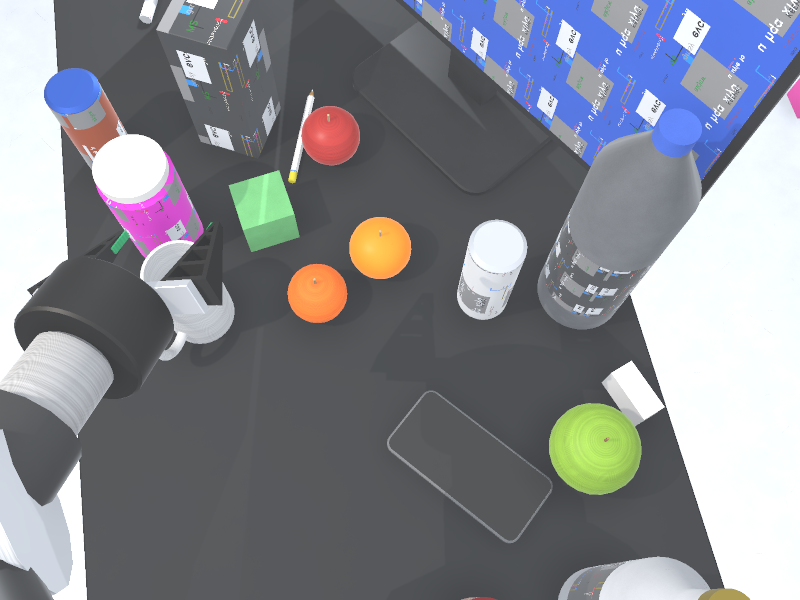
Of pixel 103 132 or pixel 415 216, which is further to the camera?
pixel 415 216

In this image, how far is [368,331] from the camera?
32.36 inches

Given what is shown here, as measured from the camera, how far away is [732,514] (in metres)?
1.461

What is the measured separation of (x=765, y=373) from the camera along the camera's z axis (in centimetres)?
155.8

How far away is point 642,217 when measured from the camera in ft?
1.972

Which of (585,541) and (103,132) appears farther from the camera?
(103,132)

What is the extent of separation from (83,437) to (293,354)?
21.9cm

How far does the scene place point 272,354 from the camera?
811mm

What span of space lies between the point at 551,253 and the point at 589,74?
0.172 meters

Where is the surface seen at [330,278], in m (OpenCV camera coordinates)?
(-0.069, -0.021, 0.786)

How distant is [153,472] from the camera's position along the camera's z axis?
0.767 meters

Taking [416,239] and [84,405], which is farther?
[416,239]

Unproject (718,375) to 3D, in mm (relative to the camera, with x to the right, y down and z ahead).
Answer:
(625, 148, 1555)

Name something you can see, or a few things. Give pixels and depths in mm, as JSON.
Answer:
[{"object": "block", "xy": [264, 211], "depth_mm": 809}, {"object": "jar", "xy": [145, 192], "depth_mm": 705}]

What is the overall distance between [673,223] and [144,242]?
1.626ft

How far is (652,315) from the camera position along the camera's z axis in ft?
5.240

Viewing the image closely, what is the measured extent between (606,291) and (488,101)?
11.91 inches

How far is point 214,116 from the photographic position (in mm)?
835
